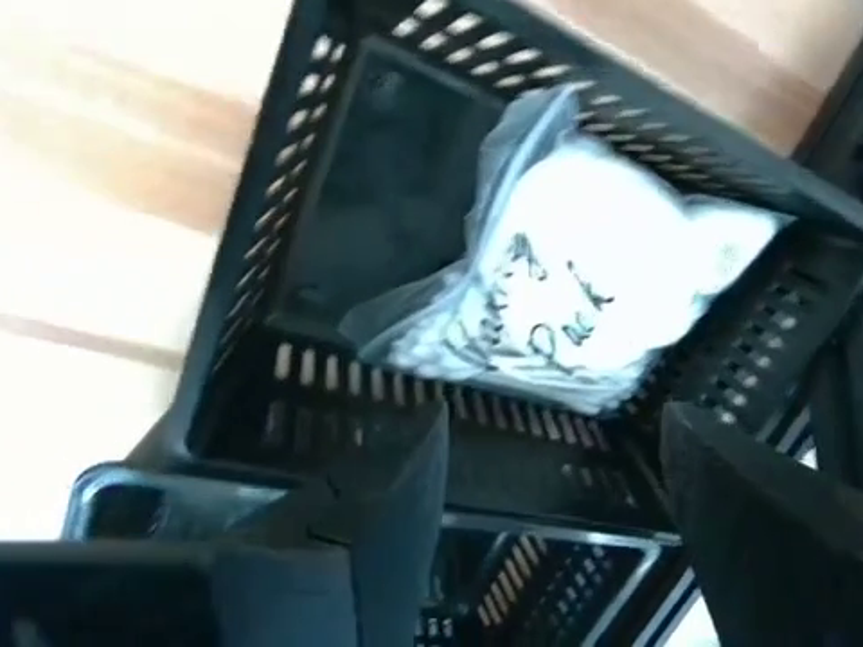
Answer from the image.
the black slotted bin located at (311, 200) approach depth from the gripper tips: 2.4 inches
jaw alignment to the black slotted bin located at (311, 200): 2.4 inches left, 1.3 inches up
